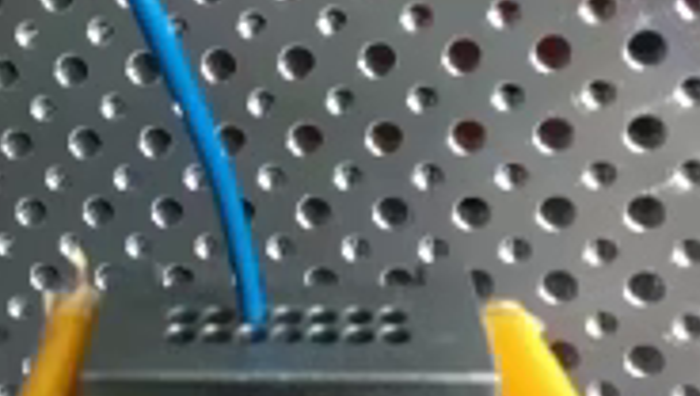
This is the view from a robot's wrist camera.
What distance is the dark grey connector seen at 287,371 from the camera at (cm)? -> 10.9
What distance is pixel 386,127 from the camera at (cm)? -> 28.5
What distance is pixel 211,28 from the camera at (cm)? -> 27.8
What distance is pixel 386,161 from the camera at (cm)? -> 28.4
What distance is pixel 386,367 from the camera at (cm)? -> 11.0
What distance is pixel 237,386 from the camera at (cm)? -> 10.9
